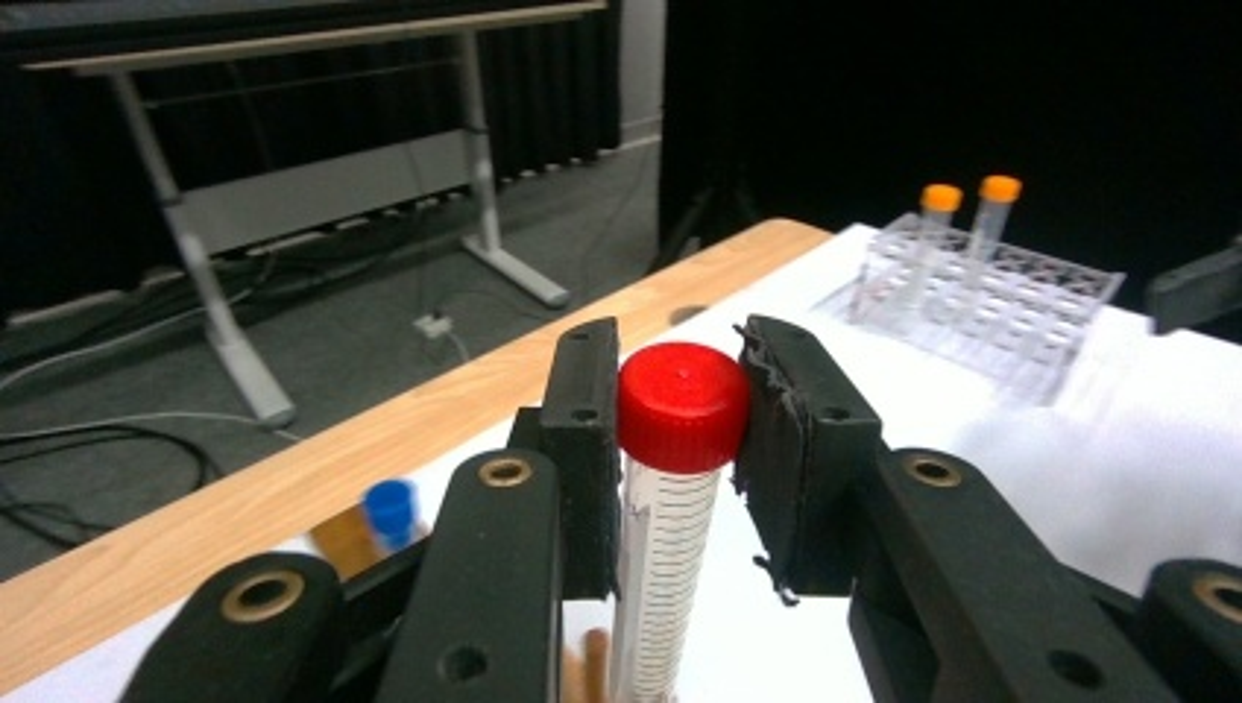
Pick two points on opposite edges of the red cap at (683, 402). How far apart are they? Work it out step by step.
Real span ≈ 2.0 cm
Edges: (683, 344), (683, 473)
Apparent span = 473 - 344 = 129 px
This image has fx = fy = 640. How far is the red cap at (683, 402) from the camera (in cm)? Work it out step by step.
Distance from the camera = focal length · real span / apparent span = 640 · 2.0 / 129 = 9.9 cm
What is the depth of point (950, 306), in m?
0.465
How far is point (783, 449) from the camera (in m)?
0.081
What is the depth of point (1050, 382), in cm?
44.7
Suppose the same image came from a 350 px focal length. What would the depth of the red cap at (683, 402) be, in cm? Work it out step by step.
Distance from the camera = focal length · real span / apparent span = 350 · 2.0 / 129 = 5.4 cm
